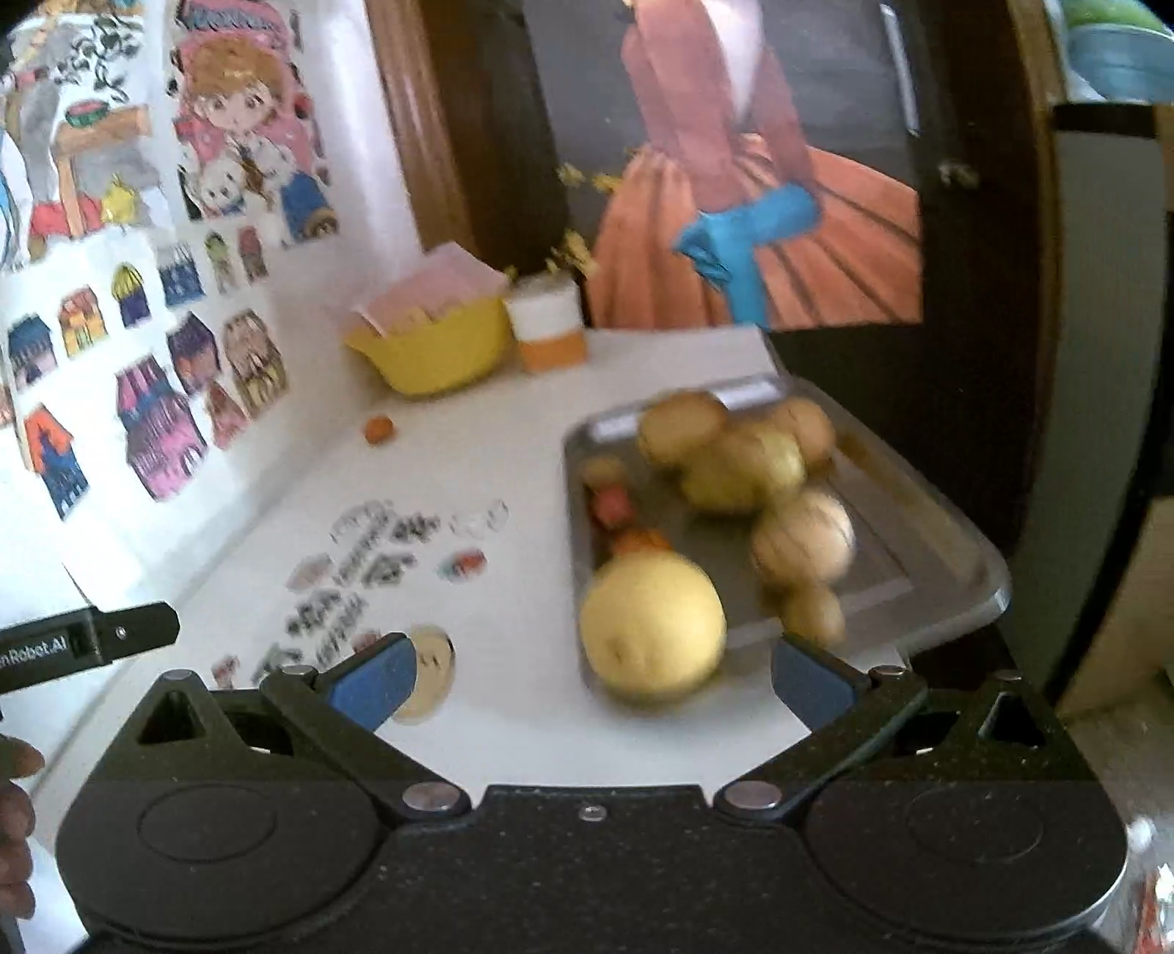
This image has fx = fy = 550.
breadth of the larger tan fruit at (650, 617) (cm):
5.5
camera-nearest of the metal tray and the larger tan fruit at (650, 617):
larger tan fruit
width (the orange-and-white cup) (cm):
7.7
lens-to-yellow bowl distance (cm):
57.0
